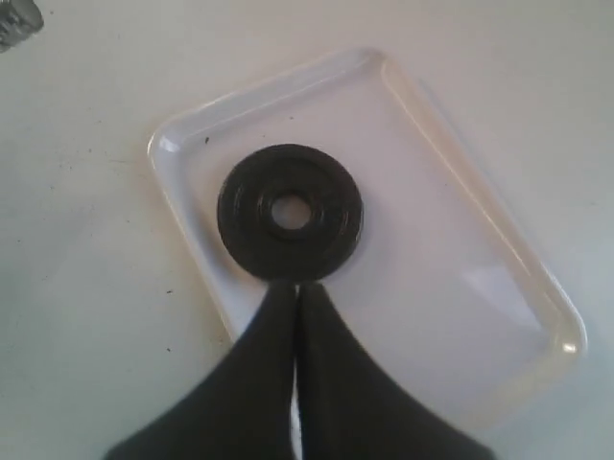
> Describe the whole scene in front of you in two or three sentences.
A shallow white tray with raised edges sits at an angle on a pale surface, with a thick black ring lying flat inside it. A dark, pointed shape, probably part of my gripper, reaches up from the bottom of the view. Part of a grey object shows in the top left corner.
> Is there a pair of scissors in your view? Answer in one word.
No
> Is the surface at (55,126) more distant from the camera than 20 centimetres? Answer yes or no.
yes
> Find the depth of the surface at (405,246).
29.0 centimetres
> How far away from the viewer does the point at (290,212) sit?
29.3 centimetres
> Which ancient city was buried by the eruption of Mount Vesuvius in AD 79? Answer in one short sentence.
Pompeii was buried by that eruption, along with nearby Herculaneum.
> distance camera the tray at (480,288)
28.4 centimetres
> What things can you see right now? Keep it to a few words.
Black ring, shallow white tray, pale surface, dark gripper, grey object at the edge.
